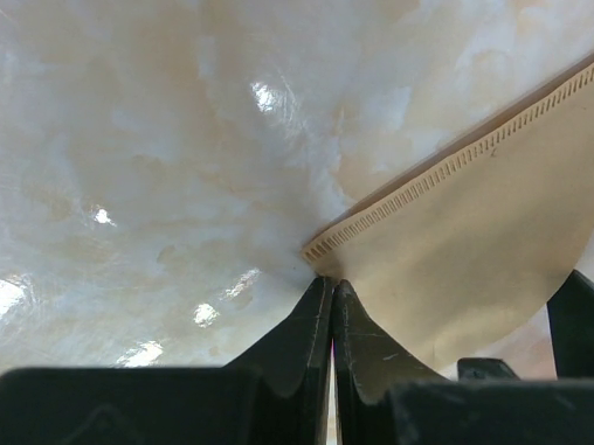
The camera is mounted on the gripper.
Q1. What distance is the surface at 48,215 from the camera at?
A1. About 0.10 m.

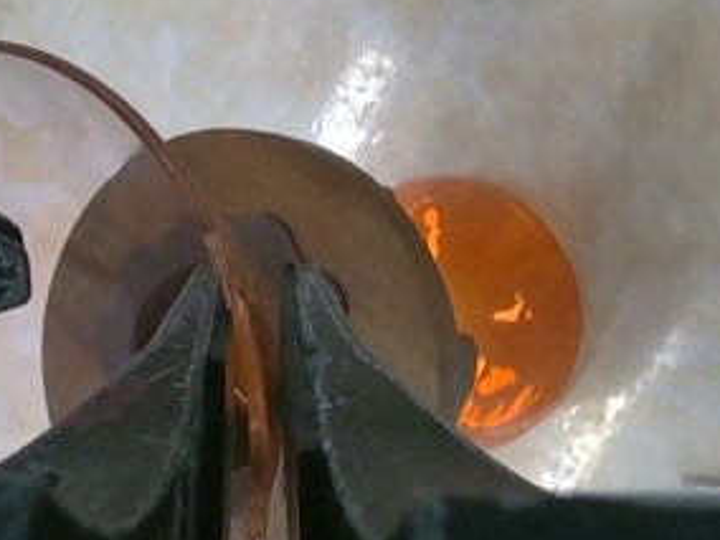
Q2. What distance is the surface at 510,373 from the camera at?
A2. About 0.32 m.

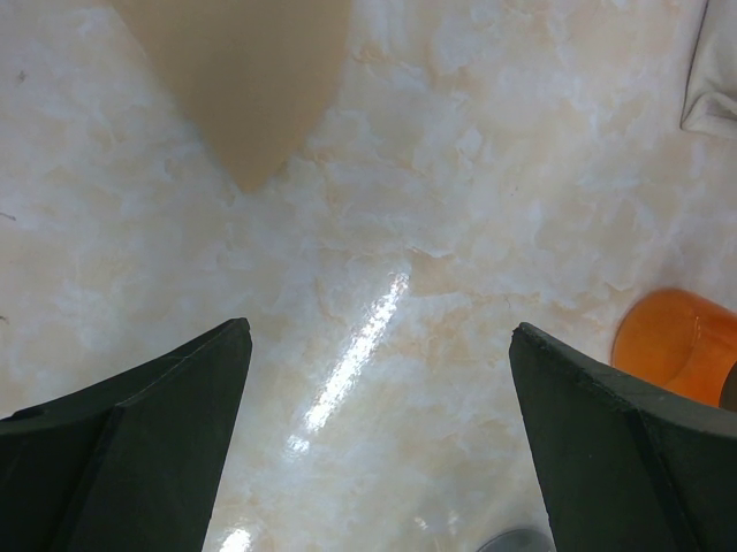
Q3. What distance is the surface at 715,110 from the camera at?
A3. About 0.29 m.

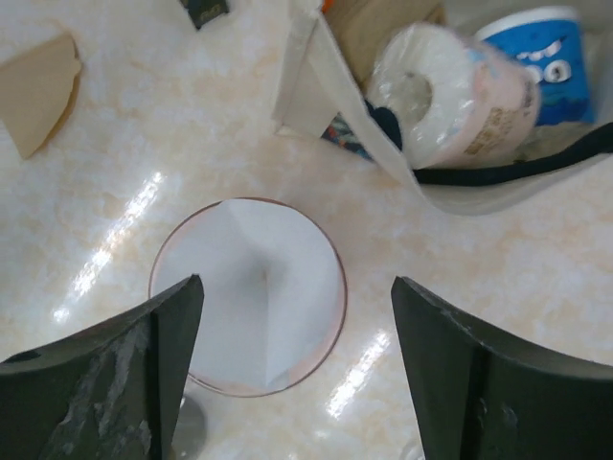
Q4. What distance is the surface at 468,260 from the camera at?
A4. About 0.43 m.

